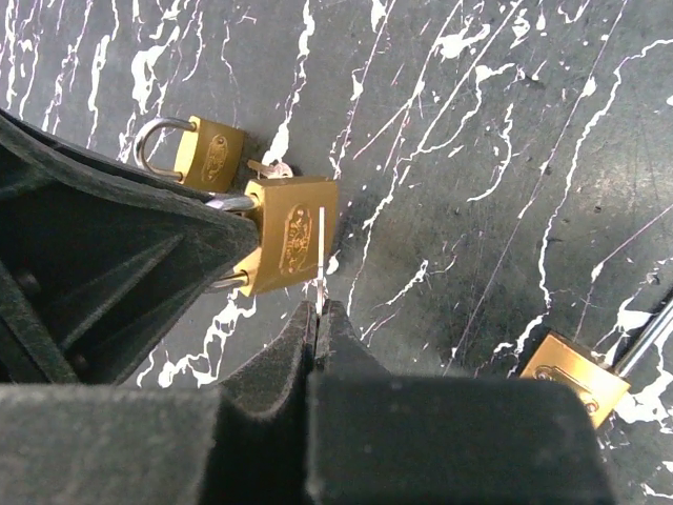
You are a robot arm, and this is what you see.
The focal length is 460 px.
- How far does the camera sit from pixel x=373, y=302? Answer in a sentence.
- That's 8.2 in.
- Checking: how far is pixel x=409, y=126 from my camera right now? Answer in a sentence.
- It's roughly 7.8 in from the lens.
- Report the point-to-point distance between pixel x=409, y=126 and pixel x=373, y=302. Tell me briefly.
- approx 3.1 in
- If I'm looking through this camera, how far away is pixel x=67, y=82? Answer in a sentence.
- It's about 13.5 in away.
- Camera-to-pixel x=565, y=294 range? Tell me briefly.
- Looks like 6.5 in.
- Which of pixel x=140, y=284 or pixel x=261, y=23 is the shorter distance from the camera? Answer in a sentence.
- Pixel x=140, y=284 is the nearer one.
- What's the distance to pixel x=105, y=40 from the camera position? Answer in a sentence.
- The camera is 12.4 in from pixel x=105, y=40.
